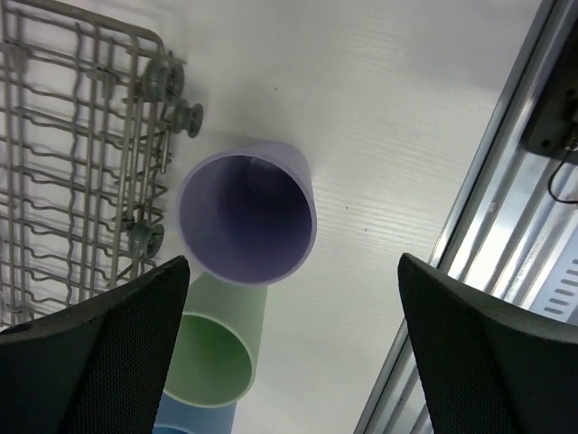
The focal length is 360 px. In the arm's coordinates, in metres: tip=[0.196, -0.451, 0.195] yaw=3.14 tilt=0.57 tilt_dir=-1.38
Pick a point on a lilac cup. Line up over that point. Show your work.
Lilac cup: pixel (246, 212)
Going straight down, the gripper lands at: (318, 174)
Offset right in the picture ≈ -0.057 m
Offset up in the picture ≈ -0.024 m
Picture right, in the arm's axes = (cos(yaw), sin(yaw)) = (cos(3.14), sin(3.14)) = (-1.000, 0.002)
Picture up, in the arm's axes = (-sin(yaw), cos(yaw)) = (-0.002, -1.000)
Move = offset right · picture right + offset up · picture up = -0.057 · (-1.000, 0.002) + (-0.024) · (-0.002, -1.000) = (0.057, 0.024) m
Target = tip + move = (0.196, -0.451) + (0.057, 0.024) = (0.253, -0.427) m
Length of the move = √(0.057² + 0.024²) = 0.062 m
Lined up before the move (within 0.02 m)? 0.062 ≥ 0.02, so no
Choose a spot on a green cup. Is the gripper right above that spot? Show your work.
Green cup: pixel (217, 349)
Going straight down, the gripper lands at: (318, 174)
Offset right in the picture ≈ -0.082 m
Offset up in the picture ≈ -0.142 m
Picture right, in the arm's axes = (cos(yaw), sin(yaw)) = (cos(3.14), sin(3.14)) = (-1.000, 0.002)
Picture up, in the arm's axes = (-sin(yaw), cos(yaw)) = (-0.002, -1.000)
Move = offset right · picture right + offset up · picture up = -0.082 · (-1.000, 0.002) + (-0.142) · (-0.002, -1.000) = (0.082, 0.142) m
Target = tip + move = (0.196, -0.451) + (0.082, 0.142) = (0.278, -0.309) m
Length of the move = √(0.082² + 0.142²) = 0.164 m
Lined up (within 0.02 m)? 0.164 ≥ 0.02, so no
